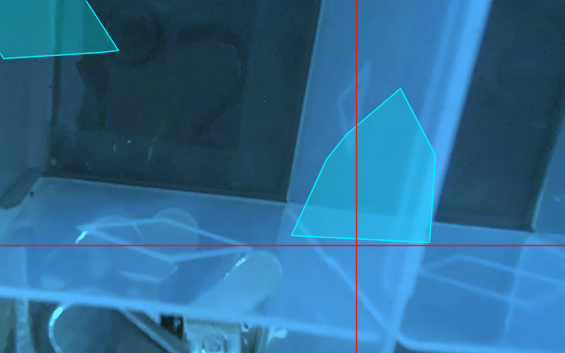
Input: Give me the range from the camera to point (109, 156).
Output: approx. 11.2 centimeters
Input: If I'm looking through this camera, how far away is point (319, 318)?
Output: approx. 7.9 centimeters
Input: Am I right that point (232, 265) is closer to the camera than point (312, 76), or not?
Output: yes
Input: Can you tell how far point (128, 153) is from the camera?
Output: approx. 11.3 centimeters
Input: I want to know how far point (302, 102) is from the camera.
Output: approx. 12.4 centimeters
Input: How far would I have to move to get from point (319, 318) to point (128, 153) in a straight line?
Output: approx. 6.4 centimeters
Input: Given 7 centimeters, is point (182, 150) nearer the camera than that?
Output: no
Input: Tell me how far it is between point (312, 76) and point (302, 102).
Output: approx. 0.7 centimeters
